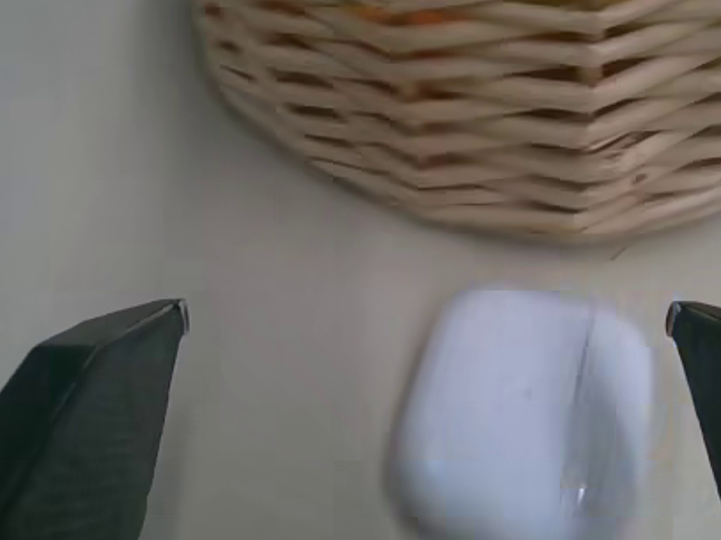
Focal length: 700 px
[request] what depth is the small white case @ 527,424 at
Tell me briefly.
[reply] Approximately 5.5in.
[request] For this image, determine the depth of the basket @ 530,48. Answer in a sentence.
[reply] It's about 5.0in away.
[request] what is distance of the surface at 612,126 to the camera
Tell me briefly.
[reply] Roughly 5.3in from the viewpoint.
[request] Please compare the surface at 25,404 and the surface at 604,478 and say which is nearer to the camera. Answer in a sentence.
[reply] The closer one is the surface at 25,404.
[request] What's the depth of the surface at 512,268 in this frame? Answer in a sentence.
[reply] The surface at 512,268 sits about 6.6in away.
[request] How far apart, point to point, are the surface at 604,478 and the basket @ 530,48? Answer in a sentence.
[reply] It comes to 3.3in.
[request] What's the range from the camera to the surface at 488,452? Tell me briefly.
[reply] Around 5.5in.
